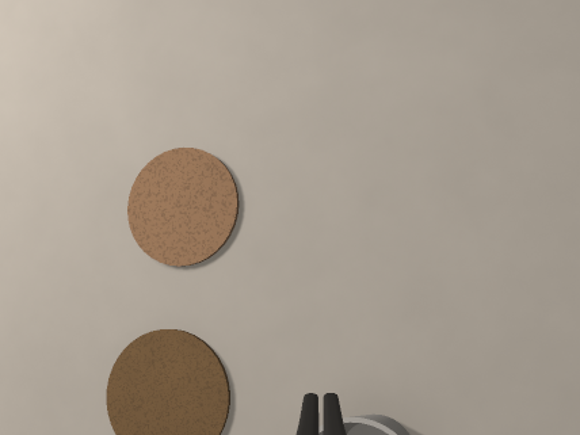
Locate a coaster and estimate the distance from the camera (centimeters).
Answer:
[168, 397], 46.4 centimeters

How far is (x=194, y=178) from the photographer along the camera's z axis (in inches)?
18.93

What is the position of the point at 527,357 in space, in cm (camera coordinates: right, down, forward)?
(15.8, 9.3, 39.5)

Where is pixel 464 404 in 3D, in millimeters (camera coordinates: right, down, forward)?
(118, 126, 403)

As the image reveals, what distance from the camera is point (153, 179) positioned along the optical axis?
0.49 meters

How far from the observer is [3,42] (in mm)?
558

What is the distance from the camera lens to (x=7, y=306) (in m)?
0.52

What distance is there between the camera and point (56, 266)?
513 millimetres

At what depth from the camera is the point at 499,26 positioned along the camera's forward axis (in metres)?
0.43

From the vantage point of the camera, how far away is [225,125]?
0.48m

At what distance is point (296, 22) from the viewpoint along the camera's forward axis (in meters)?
0.48
